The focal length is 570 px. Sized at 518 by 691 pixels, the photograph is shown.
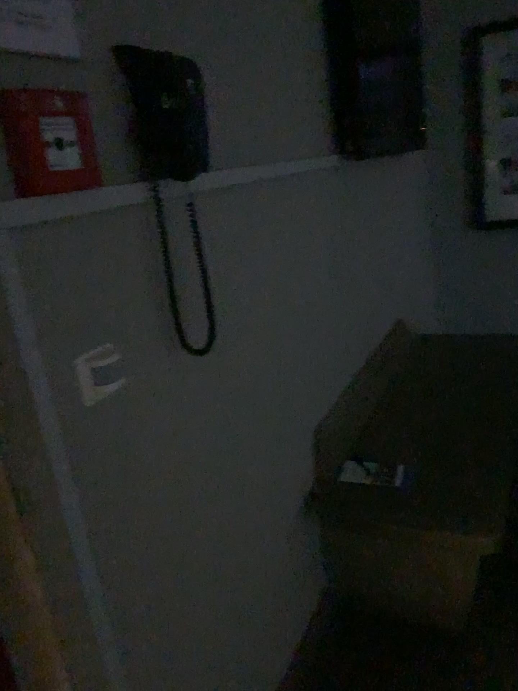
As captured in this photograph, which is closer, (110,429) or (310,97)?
(110,429)

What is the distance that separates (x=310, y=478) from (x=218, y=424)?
2.07 feet

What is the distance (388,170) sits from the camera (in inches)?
119

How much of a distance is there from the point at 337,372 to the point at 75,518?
58.2 inches

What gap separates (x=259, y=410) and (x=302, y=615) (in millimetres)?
741

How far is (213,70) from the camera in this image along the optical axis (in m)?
1.29

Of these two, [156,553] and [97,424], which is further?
[156,553]

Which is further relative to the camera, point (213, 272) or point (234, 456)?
point (234, 456)

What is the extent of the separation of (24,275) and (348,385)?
1703mm

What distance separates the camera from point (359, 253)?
2.46 metres

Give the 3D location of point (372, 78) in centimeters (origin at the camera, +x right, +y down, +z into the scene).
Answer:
(47, -106, 235)

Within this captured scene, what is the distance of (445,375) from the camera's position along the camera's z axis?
2.46 meters

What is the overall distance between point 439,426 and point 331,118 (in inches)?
45.7

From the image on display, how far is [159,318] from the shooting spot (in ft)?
3.49

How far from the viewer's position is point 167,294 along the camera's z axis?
1.08m

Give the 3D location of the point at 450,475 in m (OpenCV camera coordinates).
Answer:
(0.58, 0.41, 1.72)

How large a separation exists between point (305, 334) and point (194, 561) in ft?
2.79

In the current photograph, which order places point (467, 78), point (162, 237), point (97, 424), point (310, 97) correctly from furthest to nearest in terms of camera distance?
point (467, 78) → point (310, 97) → point (162, 237) → point (97, 424)

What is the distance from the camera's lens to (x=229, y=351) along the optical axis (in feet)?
4.44

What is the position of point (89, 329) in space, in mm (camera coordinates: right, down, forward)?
(-269, -14, 912)

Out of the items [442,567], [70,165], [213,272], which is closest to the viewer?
[70,165]

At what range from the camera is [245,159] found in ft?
4.77

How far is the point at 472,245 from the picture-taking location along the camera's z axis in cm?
357
